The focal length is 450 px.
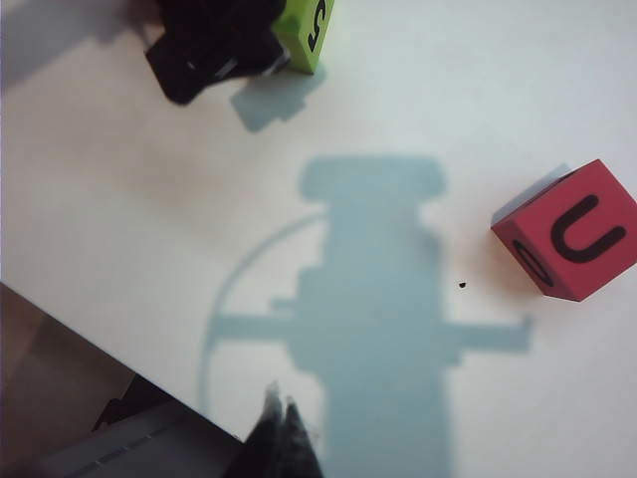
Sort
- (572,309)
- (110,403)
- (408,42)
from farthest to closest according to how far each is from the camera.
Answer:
1. (110,403)
2. (408,42)
3. (572,309)

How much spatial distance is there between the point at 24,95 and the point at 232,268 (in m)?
0.199

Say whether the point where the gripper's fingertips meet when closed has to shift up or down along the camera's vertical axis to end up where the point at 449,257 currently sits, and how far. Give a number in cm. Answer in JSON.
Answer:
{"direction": "up", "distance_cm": 2.5}

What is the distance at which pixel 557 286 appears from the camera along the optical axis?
23.3 cm

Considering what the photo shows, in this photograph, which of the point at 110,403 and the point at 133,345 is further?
the point at 110,403

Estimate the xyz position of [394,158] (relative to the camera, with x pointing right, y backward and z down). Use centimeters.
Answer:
(4.4, -28.4, -4.9)

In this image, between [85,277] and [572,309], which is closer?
[572,309]

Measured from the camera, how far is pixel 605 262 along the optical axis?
0.218m

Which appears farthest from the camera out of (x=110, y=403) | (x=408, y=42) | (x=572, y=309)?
(x=110, y=403)

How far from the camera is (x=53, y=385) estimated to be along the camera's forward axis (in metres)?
1.112

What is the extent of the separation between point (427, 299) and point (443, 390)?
5.5cm

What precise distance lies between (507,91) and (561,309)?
0.135m

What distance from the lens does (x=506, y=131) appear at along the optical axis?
27.6cm

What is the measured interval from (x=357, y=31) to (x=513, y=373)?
9.15 inches

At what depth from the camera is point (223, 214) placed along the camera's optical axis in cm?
29.7

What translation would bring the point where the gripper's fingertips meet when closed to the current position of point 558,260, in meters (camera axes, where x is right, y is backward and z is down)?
(0.123, -0.125, -0.026)

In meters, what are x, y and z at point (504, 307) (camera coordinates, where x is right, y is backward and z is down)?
(0.107, -0.270, 0.041)

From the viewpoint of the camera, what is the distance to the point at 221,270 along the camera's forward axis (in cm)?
29.5

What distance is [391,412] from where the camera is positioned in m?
0.274

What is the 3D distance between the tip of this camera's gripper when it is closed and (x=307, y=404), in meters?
0.197

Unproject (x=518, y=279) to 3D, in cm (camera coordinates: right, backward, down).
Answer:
(11.5, -27.0, 2.5)

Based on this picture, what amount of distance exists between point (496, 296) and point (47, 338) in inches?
46.45

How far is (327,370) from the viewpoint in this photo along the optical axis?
11.06 inches

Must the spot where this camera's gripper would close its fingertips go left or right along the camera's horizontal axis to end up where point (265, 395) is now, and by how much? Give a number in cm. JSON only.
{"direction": "left", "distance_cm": 2.8}

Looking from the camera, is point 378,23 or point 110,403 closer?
point 378,23

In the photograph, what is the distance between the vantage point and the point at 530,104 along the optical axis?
0.275m

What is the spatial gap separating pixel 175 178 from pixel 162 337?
105mm
